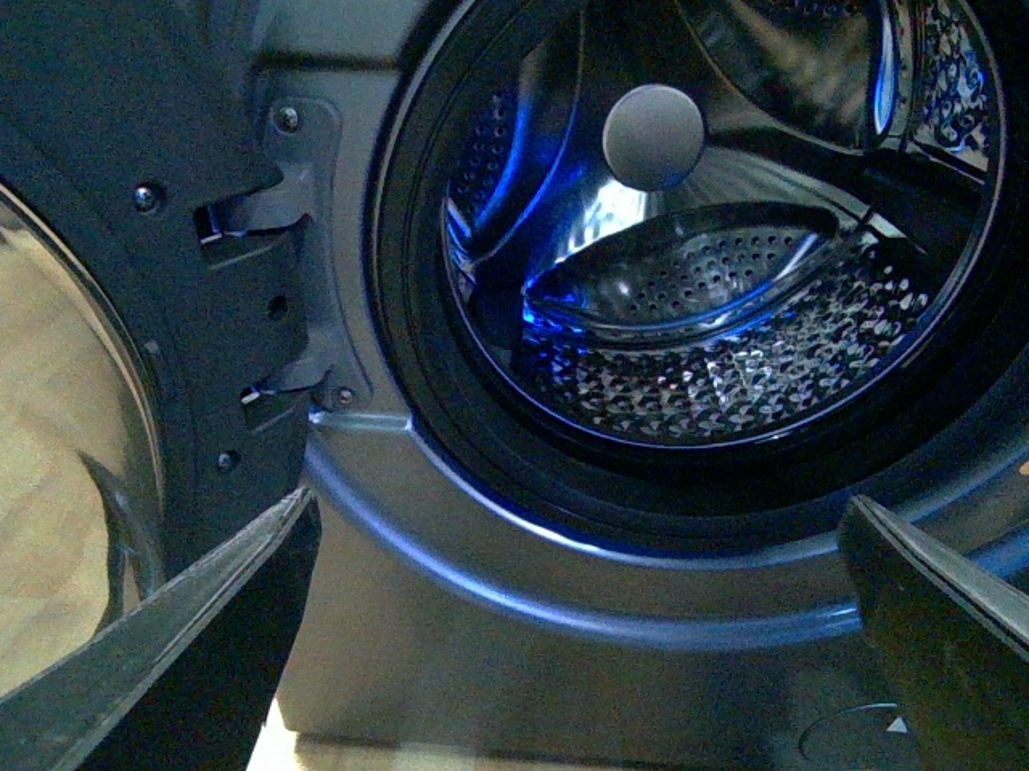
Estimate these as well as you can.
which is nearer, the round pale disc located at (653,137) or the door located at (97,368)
The door, by the look of it.
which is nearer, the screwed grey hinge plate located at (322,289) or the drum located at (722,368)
The screwed grey hinge plate, by the look of it.
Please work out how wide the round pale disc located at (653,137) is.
That'd be about 11.4 centimeters.
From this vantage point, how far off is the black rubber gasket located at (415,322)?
The depth is 35.0 centimeters.
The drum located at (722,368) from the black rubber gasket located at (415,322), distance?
Around 35.7 centimeters.
